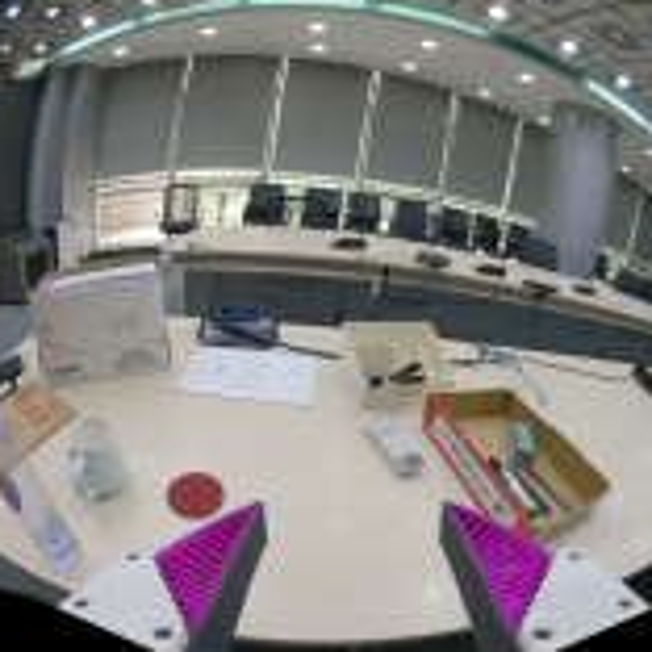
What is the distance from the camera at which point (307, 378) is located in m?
0.802

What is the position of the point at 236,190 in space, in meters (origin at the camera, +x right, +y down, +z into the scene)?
(-1.307, -1.973, 4.901)

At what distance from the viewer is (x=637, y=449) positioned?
63.4 centimetres

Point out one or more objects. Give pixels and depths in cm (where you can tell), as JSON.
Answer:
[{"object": "table", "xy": [307, 532], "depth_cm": 43.9}, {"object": "open cardboard box", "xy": [516, 453], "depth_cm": 57.7}, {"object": "smaller box", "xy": [399, 357]}, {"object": "clear plastic bottle", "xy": [43, 520]}]

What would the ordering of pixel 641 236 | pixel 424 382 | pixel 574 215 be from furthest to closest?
pixel 641 236
pixel 574 215
pixel 424 382

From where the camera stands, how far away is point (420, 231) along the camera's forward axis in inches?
206.91

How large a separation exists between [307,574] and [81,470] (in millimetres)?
330

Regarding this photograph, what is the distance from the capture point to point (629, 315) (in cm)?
209.3

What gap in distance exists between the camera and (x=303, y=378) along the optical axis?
2.624 feet

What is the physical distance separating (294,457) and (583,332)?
2.634 meters

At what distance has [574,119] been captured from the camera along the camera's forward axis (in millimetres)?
3153

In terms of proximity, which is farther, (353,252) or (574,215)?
(574,215)

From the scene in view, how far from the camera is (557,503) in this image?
0.488 meters

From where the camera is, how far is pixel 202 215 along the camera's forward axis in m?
4.922

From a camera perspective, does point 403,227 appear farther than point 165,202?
Yes

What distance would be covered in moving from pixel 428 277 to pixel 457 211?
153.76 inches

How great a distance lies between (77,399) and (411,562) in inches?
27.91

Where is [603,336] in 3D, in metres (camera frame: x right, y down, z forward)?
(2.254, 0.012, 2.350)
